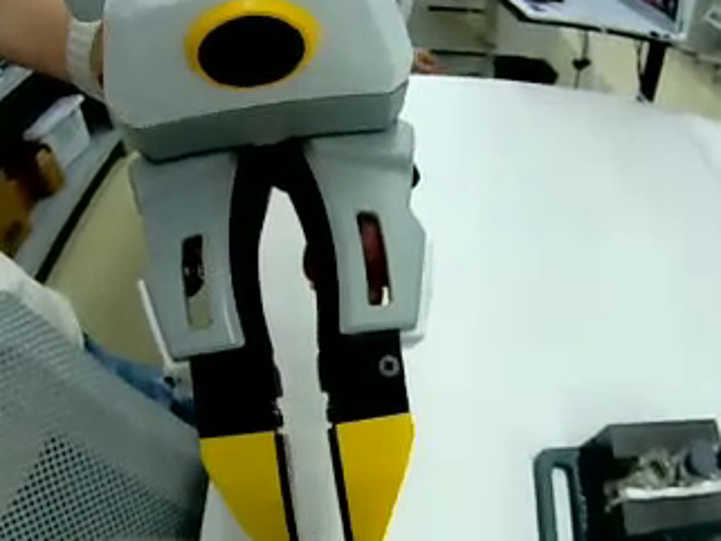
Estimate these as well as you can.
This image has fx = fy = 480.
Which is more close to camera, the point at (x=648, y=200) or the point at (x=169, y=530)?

point at (x=169, y=530)

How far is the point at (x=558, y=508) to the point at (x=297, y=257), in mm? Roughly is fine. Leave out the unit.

253

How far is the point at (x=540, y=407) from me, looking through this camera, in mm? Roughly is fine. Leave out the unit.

269

